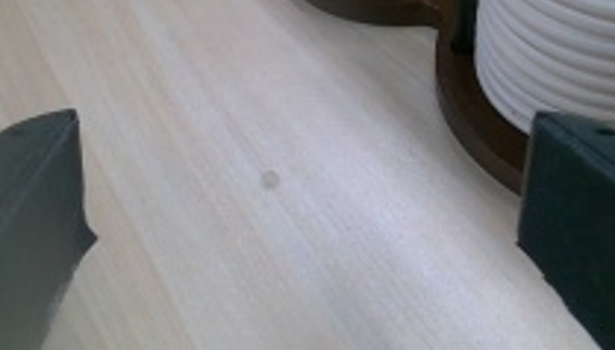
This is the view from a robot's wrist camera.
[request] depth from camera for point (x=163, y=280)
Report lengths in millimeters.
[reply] 184
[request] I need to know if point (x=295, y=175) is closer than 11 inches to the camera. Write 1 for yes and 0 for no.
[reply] 1
